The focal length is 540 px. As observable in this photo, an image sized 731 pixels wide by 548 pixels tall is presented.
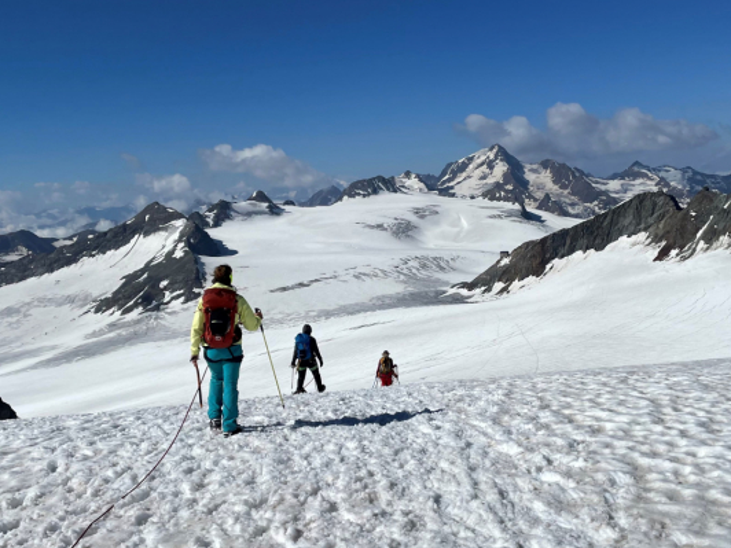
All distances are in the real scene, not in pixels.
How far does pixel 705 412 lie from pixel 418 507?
5.39m

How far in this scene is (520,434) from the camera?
8.11 meters

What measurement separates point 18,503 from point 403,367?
31.5 metres

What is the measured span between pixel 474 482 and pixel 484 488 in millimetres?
189

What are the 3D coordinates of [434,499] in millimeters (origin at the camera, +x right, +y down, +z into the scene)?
(811, 2617, 6236)

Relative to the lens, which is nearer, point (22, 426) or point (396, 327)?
point (22, 426)

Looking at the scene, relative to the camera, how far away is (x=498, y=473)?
6.81 m

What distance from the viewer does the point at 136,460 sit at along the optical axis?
26.1 feet

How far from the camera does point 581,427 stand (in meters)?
8.14

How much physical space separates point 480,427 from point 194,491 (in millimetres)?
4422

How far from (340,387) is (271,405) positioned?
20.2m

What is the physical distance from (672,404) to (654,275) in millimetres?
65290

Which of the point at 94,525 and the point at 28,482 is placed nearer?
the point at 94,525

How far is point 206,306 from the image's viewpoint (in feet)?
28.8

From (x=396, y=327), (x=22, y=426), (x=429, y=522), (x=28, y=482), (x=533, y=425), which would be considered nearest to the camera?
(x=429, y=522)

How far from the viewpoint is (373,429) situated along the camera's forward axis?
925 cm

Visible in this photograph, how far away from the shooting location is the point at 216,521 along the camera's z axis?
5983 mm

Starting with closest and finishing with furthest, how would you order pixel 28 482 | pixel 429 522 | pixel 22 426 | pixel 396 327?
pixel 429 522 → pixel 28 482 → pixel 22 426 → pixel 396 327

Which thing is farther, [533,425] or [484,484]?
[533,425]

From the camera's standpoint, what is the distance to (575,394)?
10622 millimetres

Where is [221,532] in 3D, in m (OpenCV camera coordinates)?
(-1.50, 2.73, 5.75)

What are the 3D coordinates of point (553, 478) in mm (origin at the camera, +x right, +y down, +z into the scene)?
(2277, 2486, 6466)

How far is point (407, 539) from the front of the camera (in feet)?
17.8
